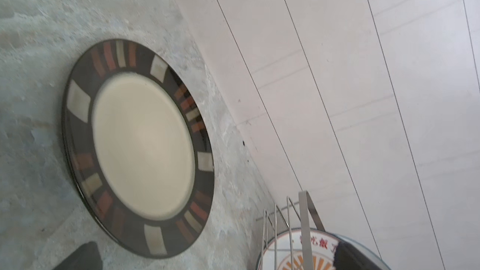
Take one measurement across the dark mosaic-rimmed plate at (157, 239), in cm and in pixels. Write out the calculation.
Physical span ≈ 20.7 cm
Edges: (107, 40), (168, 256)
Apparent span = √((168 − 107)² + (256 − 40)²) = 224 px
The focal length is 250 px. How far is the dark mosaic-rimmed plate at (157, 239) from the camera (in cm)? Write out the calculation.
Depth = focal length × physical span / apparent span = 250 × 20.7 / 224 = 23.1 cm
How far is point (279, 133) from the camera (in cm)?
61.4
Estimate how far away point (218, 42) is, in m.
0.562
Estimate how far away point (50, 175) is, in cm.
19.0
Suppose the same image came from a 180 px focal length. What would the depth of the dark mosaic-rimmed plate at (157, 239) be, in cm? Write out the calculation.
Depth = focal length × physical span / apparent span = 180 × 20.7 / 224 = 16.6 cm
